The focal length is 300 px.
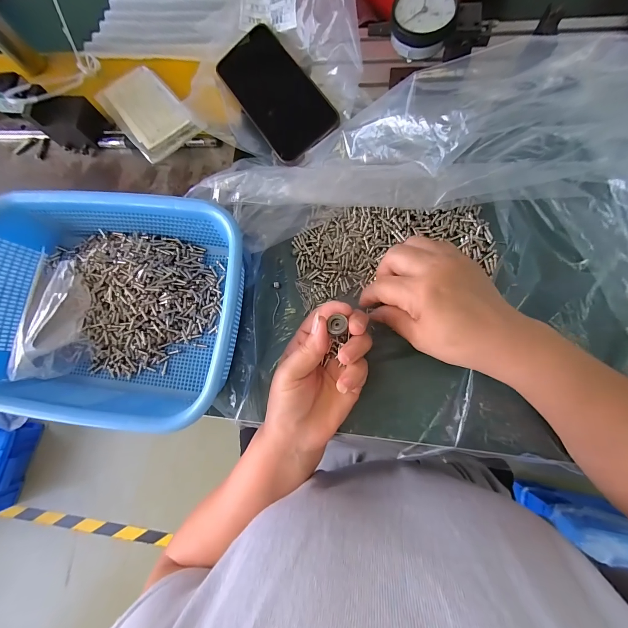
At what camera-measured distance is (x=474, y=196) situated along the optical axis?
31.6 cm

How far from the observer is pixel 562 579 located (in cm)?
16.9

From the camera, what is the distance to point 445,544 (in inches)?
7.39

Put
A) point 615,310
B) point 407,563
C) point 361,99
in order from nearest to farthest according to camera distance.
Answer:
1. point 407,563
2. point 615,310
3. point 361,99

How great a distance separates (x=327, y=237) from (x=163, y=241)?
18.4cm

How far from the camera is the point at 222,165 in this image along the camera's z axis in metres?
0.348

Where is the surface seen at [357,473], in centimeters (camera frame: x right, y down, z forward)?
(4.3, 15.7, 29.9)

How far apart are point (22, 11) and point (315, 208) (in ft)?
1.944

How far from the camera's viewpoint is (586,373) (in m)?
0.227

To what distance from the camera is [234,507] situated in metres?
0.284

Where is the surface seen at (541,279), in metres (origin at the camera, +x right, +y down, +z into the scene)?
(0.226, -0.035, 0.302)

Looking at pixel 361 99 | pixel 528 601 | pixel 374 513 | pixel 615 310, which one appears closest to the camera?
pixel 528 601

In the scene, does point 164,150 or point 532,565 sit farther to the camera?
point 164,150

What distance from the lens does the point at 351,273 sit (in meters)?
0.321

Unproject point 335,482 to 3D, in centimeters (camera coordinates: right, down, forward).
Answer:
(1.9, 15.3, 27.6)

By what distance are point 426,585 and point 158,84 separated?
0.532m

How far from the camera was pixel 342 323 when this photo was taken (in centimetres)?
25.2

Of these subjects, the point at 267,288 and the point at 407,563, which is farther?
the point at 267,288

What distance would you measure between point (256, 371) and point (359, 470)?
14.5 centimetres

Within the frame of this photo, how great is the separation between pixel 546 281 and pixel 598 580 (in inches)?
9.23

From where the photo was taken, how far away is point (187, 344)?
0.330 m

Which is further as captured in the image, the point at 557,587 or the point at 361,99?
the point at 361,99

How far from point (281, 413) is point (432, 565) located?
0.463 feet
